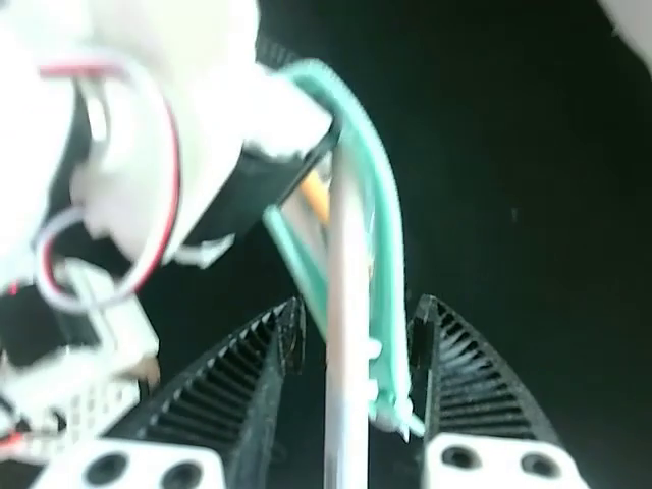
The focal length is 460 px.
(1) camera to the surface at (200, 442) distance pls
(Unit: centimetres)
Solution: 8.2cm
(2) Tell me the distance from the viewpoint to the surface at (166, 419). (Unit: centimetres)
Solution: 8.5cm
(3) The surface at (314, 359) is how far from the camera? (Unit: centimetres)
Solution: 33.5cm
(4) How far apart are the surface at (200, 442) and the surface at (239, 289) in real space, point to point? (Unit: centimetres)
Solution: 26.1cm
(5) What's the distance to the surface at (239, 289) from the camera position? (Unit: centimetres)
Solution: 33.8cm
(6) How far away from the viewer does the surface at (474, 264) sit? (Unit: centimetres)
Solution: 37.8cm
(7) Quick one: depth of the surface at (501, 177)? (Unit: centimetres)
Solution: 40.6cm
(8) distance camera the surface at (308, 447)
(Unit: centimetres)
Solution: 31.6cm
